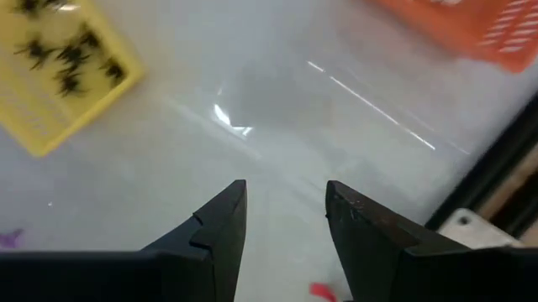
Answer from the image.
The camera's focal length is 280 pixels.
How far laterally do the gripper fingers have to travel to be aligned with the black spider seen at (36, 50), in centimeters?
Left 22.5 centimeters
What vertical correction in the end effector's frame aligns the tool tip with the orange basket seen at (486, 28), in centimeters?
Up 7.2 centimeters
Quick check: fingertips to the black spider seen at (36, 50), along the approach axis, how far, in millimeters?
Around 172 millimeters
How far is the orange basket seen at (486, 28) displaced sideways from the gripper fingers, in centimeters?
Right 17.8 centimeters
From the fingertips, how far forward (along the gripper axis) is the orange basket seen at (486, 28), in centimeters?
Around 16.0 centimeters
